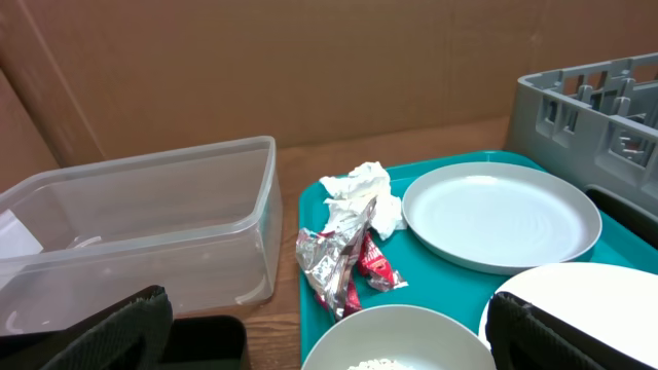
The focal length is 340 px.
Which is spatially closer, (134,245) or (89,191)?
(134,245)

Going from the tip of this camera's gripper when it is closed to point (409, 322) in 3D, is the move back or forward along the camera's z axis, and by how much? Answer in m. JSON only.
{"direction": "forward", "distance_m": 0.129}

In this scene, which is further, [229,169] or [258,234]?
[229,169]

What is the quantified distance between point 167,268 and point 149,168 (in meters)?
0.18

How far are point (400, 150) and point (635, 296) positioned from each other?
13.93 inches

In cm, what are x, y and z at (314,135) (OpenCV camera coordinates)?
(-3.0, -9.5, 62.2)

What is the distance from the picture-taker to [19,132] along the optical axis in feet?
1.98

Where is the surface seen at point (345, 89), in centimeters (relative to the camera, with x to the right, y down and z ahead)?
(2.8, -16.7, 57.9)

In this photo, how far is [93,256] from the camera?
256 millimetres

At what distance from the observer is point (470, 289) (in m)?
0.29

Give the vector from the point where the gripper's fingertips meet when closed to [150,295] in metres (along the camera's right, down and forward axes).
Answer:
(-0.045, -0.006, -0.010)

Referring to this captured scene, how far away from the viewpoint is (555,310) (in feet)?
0.82

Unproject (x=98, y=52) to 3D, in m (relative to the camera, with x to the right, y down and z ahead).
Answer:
(-0.394, -0.227, 0.561)

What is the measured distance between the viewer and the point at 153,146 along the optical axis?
643mm

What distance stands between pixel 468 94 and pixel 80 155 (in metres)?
0.75

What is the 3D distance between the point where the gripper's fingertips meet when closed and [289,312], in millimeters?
219

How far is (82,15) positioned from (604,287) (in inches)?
29.87

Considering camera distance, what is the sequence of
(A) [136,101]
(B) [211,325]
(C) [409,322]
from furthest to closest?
(A) [136,101] → (B) [211,325] → (C) [409,322]

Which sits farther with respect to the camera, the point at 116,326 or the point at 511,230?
the point at 511,230

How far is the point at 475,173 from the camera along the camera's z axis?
427 millimetres

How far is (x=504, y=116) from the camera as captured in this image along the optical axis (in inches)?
23.62

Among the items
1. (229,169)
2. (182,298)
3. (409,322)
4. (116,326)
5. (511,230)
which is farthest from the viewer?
(229,169)

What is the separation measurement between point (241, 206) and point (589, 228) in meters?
0.38

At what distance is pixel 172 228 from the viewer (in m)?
0.44

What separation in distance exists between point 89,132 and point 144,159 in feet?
1.11

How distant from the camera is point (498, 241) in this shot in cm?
32.9

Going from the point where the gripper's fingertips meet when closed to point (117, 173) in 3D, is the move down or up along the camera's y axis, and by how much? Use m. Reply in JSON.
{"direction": "up", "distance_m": 0.050}
